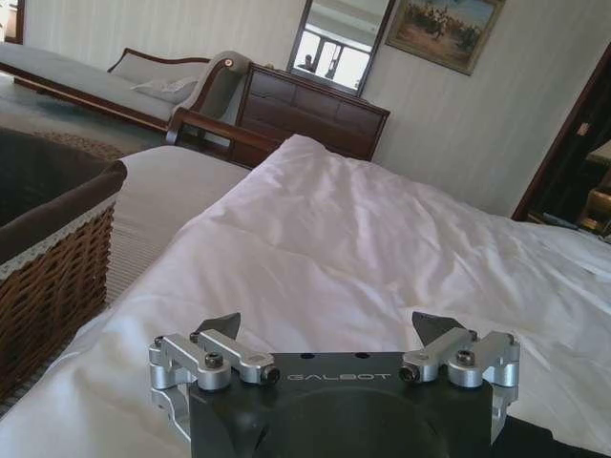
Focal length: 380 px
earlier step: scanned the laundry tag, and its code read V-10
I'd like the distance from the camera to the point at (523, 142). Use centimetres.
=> 340 centimeters
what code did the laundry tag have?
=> the laundry tag's code was V-10.
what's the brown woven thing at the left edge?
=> a wicker basket
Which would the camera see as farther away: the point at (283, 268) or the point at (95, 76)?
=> The point at (95, 76)
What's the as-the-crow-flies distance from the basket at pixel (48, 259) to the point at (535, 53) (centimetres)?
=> 387 centimeters
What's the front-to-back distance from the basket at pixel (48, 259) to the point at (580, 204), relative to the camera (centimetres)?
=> 282 centimeters
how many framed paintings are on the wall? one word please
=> one
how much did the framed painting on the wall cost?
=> can't tell from the photo
